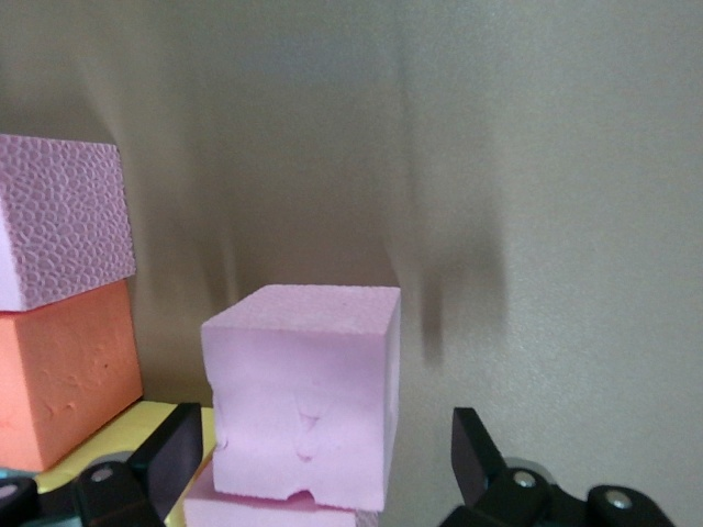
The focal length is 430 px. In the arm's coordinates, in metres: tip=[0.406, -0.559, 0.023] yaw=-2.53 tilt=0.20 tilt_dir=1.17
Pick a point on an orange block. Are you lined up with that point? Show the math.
Orange block: at (69, 367)
Spot straight below the gripper: (328, 429)
Gap right in the image ≈ -0.105 m
Gap up in the image ≈ 0.023 m
Image right, in the arm's axes = (cos(yaw), sin(yaw)) = (cos(-2.53), sin(-2.53)) = (-0.819, -0.574)
Image up, in the arm's axes = (-sin(yaw), cos(yaw)) = (0.574, -0.819)
Move = gap right × image right + gap up × image up = -0.105 × (-0.819, -0.574) + 0.023 × (0.574, -0.819) = (0.099, 0.041) m
Goal = tip + move = (0.406, -0.559) + (0.099, 0.041) = (0.505, -0.518) m
Length of the move = √(0.099² + 0.041²) = 0.107 m
Lined up (within 0.02 m)? 0.107 ≥ 0.02, so no
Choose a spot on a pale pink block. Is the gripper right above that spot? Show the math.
Pale pink block: at (209, 507)
Spot straight below the gripper: (328, 429)
Gap right in the image ≈ -0.033 m
Gap up in the image ≈ -0.011 m
Image right, in the arm's axes = (cos(yaw), sin(yaw)) = (cos(-2.53), sin(-2.53)) = (-0.819, -0.574)
Image up, in the arm's axes = (-sin(yaw), cos(yaw)) = (0.574, -0.819)
Move = gap right × image right + gap up × image up = -0.033 × (-0.819, -0.574) + (-0.011) × (0.574, -0.819) = (0.021, 0.028) m
Goal = tip + move = (0.406, -0.559) + (0.021, 0.028) = (0.427, -0.531) m
Length of the move = √(0.021² + 0.028²) = 0.035 m
Lined up (within 0.02 m)? 0.035 ≥ 0.02, so no
